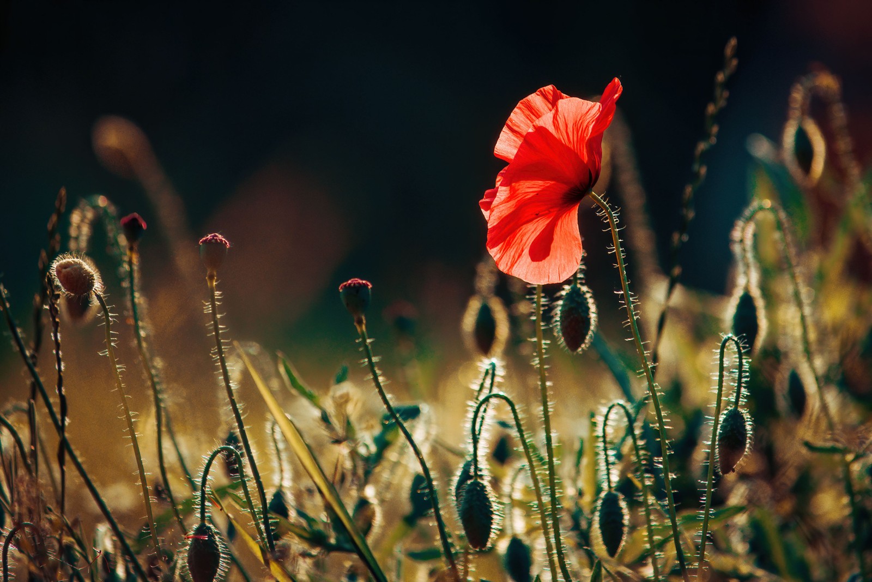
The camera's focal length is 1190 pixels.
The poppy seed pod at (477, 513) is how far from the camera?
~13.6 in.

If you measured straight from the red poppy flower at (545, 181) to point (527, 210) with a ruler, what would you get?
~0.4 in.

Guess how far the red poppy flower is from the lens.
~14.0 in.

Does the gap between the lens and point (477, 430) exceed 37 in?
No.

